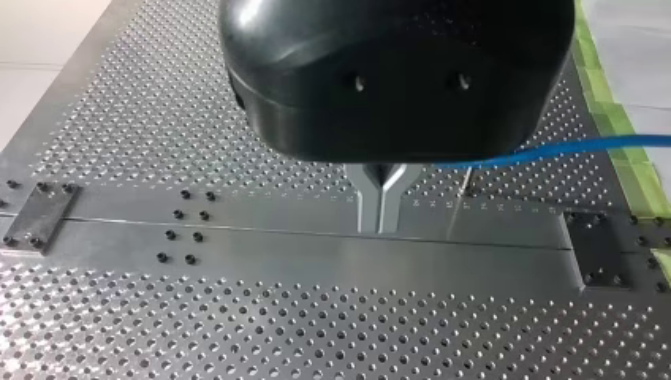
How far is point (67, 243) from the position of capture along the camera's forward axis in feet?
1.742

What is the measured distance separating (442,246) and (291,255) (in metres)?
0.167

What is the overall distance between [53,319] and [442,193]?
440mm

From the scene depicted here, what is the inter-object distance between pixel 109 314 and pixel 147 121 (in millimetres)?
292

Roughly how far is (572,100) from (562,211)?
221 mm

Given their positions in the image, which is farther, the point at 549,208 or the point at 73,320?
the point at 549,208

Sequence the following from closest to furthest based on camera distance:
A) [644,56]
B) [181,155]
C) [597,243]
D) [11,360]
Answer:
[11,360] → [597,243] → [181,155] → [644,56]

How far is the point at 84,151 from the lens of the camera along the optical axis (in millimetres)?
624

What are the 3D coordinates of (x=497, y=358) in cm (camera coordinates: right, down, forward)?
(14.8, 14.5, 45.5)

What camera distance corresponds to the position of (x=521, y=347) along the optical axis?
462mm

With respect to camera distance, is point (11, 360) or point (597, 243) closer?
point (11, 360)

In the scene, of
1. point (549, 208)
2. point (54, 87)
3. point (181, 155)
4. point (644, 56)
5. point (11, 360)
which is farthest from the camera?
point (644, 56)

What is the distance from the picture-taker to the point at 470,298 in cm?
49.9

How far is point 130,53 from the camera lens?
0.765m

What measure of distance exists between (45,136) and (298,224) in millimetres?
370

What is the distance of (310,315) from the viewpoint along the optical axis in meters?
0.479

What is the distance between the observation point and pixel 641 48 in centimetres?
81.0

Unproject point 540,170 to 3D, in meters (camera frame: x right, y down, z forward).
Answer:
(0.254, -0.044, 0.615)

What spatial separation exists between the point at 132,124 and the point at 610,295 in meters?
0.620

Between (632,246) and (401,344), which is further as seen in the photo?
(632,246)

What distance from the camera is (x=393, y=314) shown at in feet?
1.582

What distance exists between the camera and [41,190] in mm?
571

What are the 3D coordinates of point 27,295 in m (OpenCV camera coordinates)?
(-0.319, 0.092, 0.490)
